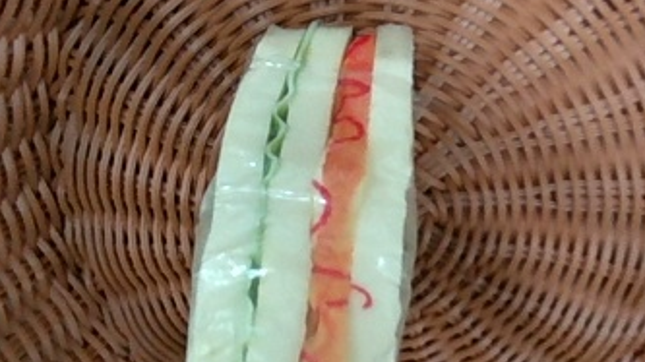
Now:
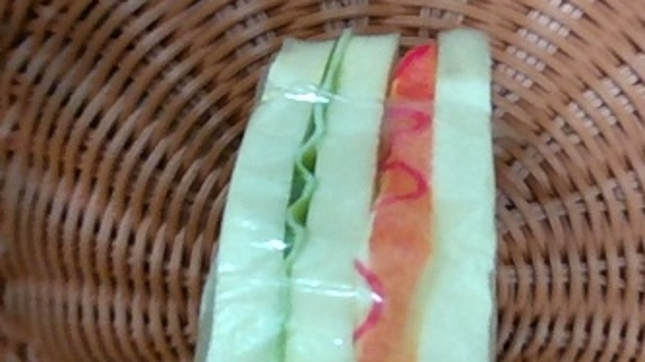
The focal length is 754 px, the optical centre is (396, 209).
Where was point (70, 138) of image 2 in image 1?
[115, 99]
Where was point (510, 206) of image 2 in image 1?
[460, 143]
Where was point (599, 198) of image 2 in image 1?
[531, 136]
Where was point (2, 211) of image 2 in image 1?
[62, 160]
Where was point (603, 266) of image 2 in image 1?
[537, 191]
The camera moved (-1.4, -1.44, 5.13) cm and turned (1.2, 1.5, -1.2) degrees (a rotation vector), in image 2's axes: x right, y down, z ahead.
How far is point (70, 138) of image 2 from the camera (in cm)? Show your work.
Same point in image 1: (115, 99)
Lens distortion: small
Without the rotation = (115, 99) rotated by (-1.2, -1.5, 1.2) degrees = (95, 108)
Shift in y = 108 - 138 = -30 px
Pixels from centre = 108 - 209 = -101 px
Depth = (focal length * move down - pixels from centre * move ahead) / shift = (754 * (-1.44) - (-101) * 5.13) / (-30) = (-1085.76 - (-518.13)) / (-30) = -567.63 / (-30) = 18.9 cm
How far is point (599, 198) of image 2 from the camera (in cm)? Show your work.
Same point in image 1: (531, 136)
Lens distortion: small
Without the rotation = (531, 136) rotated by (-1.2, -1.5, 1.2) degrees = (512, 155)
Shift in x = 512 - 599 = -87 px
Pixels from centre = 512 - 396 = 116 px
Depth = (focal length * move right - pixels from centre * move ahead) / shift = (754 * (-1.4) - 116 * 5.13) / (-87) = (-1055.6 - 595.08) / (-87) = -1650.68 / (-87) = 19.0 cm
